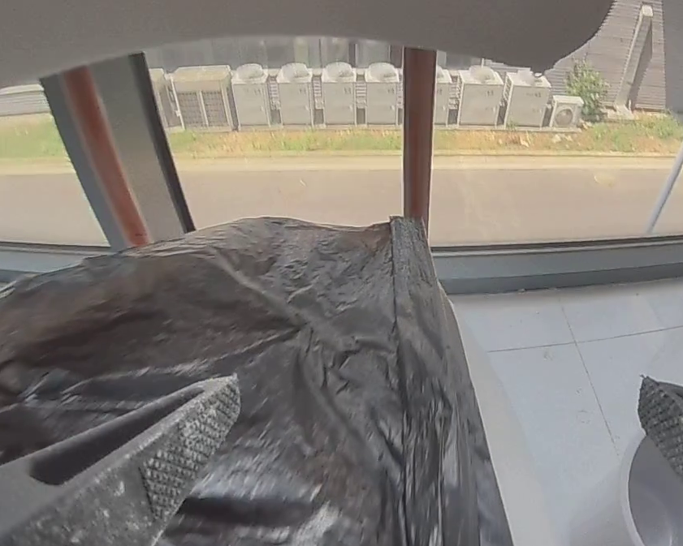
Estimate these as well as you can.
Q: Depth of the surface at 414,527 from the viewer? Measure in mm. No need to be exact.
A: Its depth is about 218 mm.
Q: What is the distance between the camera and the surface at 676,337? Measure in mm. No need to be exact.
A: Its depth is about 697 mm.
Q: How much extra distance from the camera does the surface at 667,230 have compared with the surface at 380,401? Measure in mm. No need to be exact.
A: 504 mm, approximately.
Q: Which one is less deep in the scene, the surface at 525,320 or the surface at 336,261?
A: the surface at 336,261
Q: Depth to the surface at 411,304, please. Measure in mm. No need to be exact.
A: It's roughly 314 mm from the lens.
